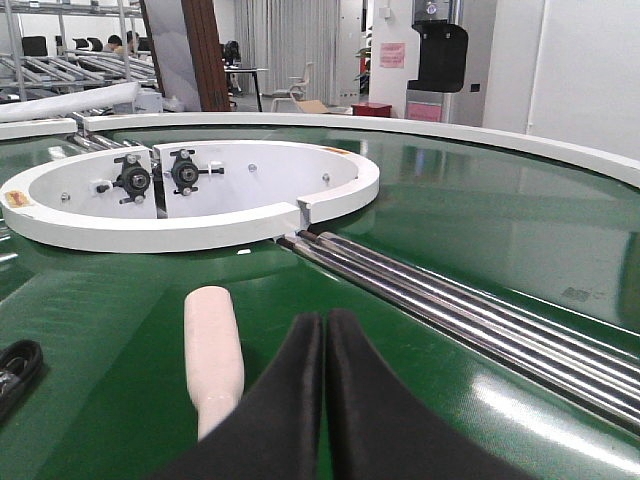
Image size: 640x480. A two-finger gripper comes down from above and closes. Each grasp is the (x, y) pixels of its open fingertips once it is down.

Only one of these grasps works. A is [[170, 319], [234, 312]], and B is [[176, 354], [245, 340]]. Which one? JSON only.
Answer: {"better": "B", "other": "off_balance"}

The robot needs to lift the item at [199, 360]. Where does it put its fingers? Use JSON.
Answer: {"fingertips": [[171, 383], [256, 370]]}

